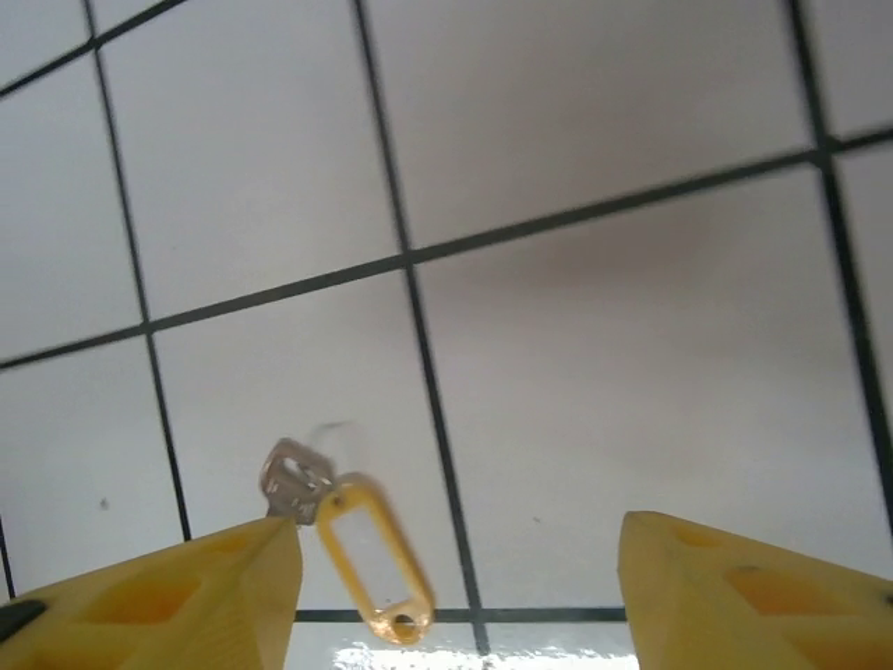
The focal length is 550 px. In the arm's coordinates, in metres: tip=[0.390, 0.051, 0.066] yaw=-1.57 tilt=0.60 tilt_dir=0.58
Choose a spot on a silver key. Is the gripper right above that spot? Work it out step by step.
Silver key: pixel (296, 475)
Spot straight below the gripper: (529, 476)
Gap right in the picture ≈ -0.072 m
Gap up in the picture ≈ -0.005 m
Picture right, in the arm's axes = (cos(yaw), sin(yaw)) = (cos(-1.57), sin(-1.57)) = (0.001, -1.000)
Picture up, in the arm's axes = (-sin(yaw), cos(yaw)) = (1.000, 0.001)
Move = gap right × picture right + gap up × picture up = -0.072 × (0.001, -1.000) + (-0.005) × (1.000, 0.001) = (-0.005, 0.072) m
New position = tip + move = (0.390, 0.051) + (-0.005, 0.072) = (0.385, 0.123) m
Distance to move = √((-0.005)² + 0.072²) = 0.072 m
Lined up (within 0.02 m)? 0.072 ≥ 0.02, so no
